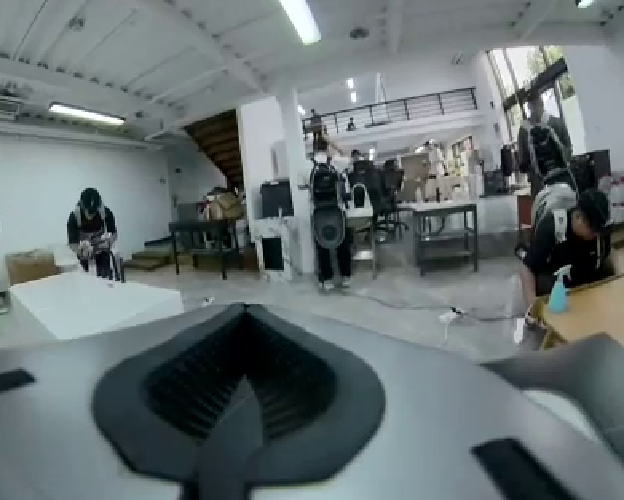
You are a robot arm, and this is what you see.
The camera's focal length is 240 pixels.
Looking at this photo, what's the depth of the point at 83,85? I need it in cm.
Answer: approximately 158.1 centimetres
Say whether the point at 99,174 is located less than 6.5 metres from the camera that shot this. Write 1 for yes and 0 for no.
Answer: 1
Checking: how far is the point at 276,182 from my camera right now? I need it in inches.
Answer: approximately 134.9 inches
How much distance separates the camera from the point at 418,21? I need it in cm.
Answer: approximately 197.0 centimetres
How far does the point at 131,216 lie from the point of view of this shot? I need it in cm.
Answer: approximately 396.3 centimetres
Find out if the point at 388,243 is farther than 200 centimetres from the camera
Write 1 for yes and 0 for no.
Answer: 1
